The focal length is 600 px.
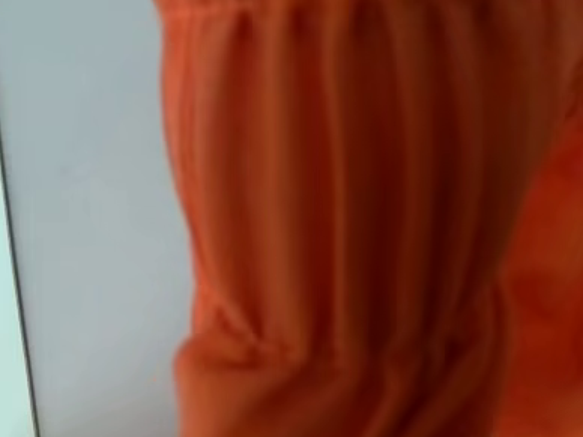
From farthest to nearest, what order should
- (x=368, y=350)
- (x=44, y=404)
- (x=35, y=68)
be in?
(x=35, y=68) → (x=44, y=404) → (x=368, y=350)

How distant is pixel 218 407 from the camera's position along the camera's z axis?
7.5 cm

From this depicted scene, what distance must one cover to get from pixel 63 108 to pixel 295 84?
34.0cm

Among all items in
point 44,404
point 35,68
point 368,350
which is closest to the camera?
point 368,350

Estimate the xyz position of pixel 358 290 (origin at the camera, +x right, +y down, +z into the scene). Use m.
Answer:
(0.008, 0.009, 0.077)

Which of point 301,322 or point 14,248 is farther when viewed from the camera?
point 14,248

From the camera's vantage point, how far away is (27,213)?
1.196 ft

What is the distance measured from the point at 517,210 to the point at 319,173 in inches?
1.15

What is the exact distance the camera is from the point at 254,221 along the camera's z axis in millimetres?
82

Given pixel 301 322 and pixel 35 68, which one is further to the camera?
pixel 35 68

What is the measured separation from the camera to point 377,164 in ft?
0.259

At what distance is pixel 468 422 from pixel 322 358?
0.020 meters

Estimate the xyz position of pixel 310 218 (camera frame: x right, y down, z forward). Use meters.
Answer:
(0.002, 0.000, 0.079)

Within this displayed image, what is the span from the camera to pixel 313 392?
0.244 feet

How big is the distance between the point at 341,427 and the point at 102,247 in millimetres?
284

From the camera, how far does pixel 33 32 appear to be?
0.419 metres

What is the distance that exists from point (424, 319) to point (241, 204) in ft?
0.094

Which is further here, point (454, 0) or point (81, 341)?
point (81, 341)

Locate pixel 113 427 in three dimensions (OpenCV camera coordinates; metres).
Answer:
(-0.091, 0.107, 0.292)

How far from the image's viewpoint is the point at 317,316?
0.257ft

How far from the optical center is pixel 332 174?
0.079 m

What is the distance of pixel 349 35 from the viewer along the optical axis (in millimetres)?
81
